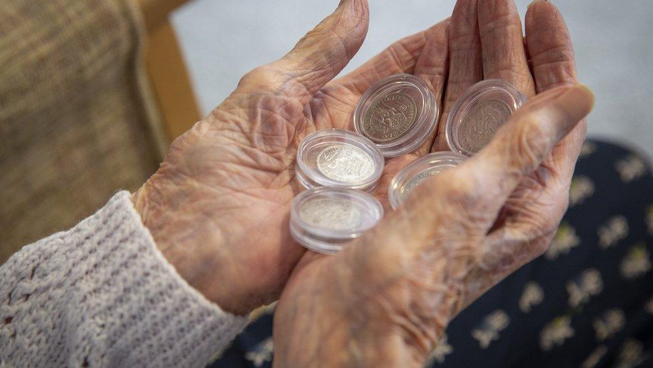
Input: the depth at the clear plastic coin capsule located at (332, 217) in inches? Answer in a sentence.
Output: It's about 13.6 in away.
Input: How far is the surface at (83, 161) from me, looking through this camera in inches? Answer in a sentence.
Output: The camera is 18.1 in from the surface at (83, 161).
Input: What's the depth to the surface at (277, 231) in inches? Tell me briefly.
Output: Roughly 13.5 in from the viewpoint.
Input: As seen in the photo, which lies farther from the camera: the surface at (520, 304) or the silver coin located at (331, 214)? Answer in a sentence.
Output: The surface at (520, 304) sits farther back.
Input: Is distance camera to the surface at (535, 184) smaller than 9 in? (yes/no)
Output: no
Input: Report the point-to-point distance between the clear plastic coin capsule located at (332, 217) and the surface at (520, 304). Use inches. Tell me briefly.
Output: 4.1 in or so.
